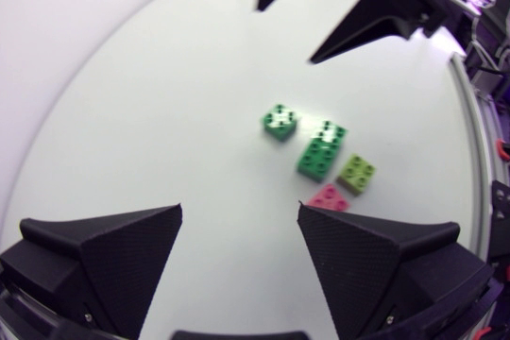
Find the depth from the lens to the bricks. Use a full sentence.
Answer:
The range from the camera to the bricks is 0.211 meters.
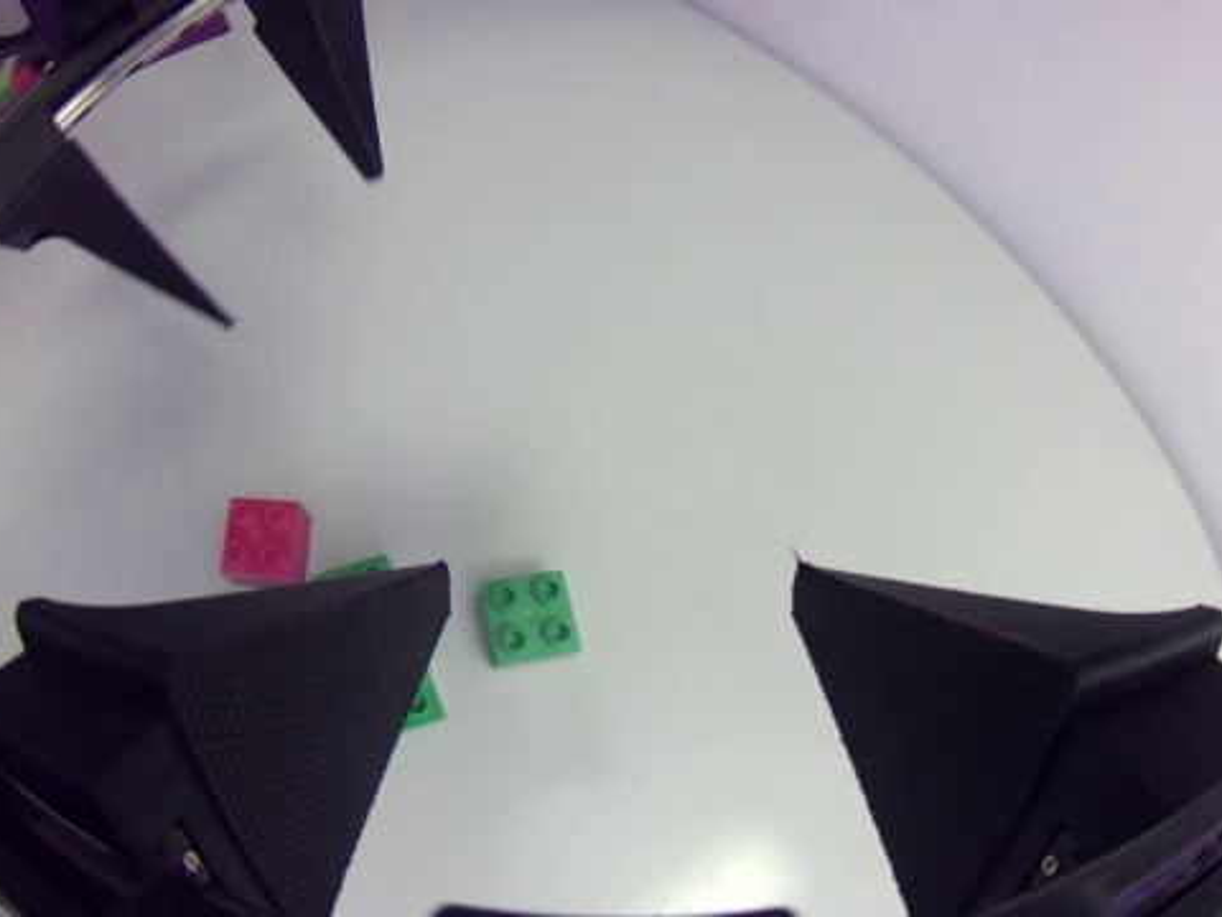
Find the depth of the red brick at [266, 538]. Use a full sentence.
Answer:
The range from the camera to the red brick at [266, 538] is 0.183 meters.
